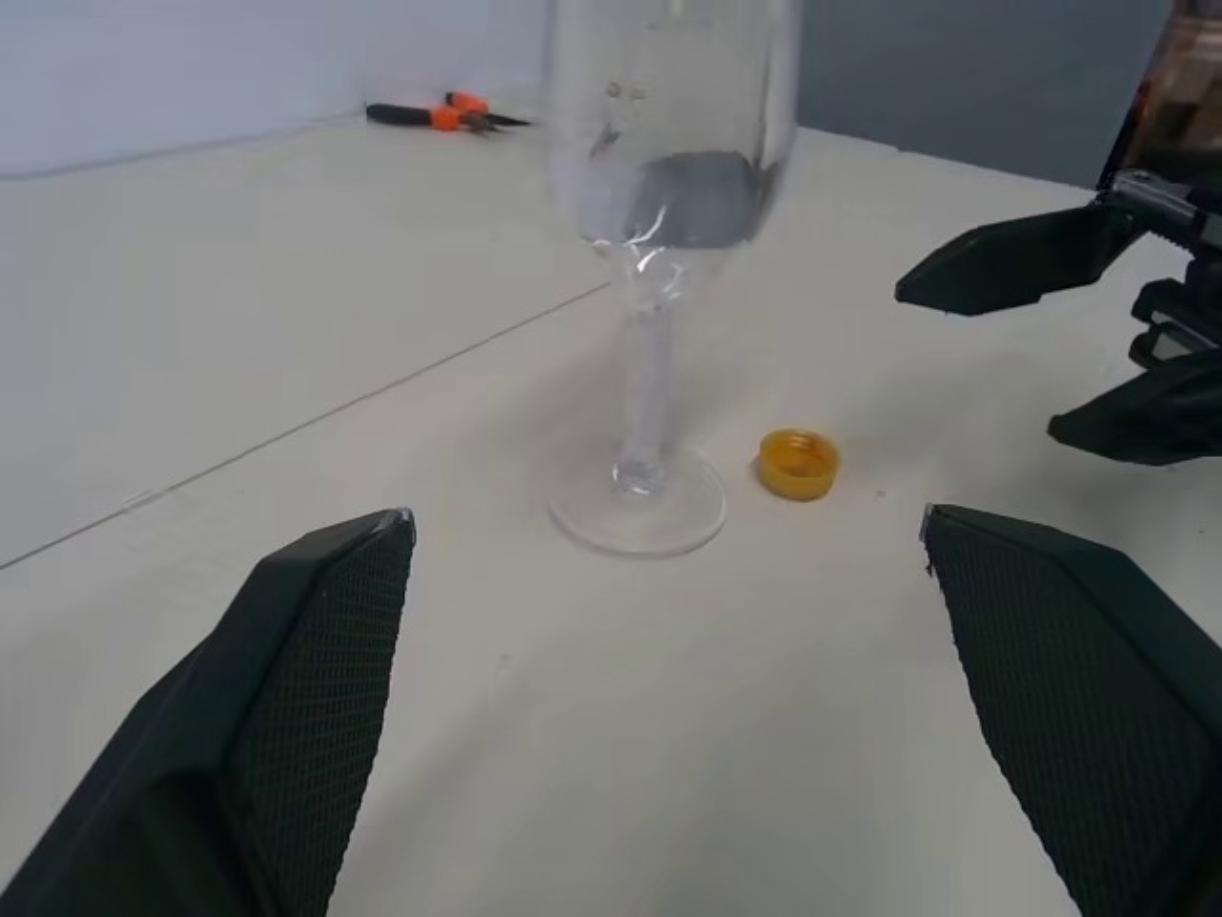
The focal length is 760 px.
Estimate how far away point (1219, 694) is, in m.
0.060
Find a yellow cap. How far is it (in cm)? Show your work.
Location: (799, 463)
Endpoints: (758, 466), (839, 466)
Apparent size = 839 - 758 = 81 px
Real size: about 3.2 cm
Distance from the camera = focal length * real size / apparent size = 760 * 3.2 / 81 = 30.0 cm
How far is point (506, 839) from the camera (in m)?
0.173
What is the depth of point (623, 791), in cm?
18.5
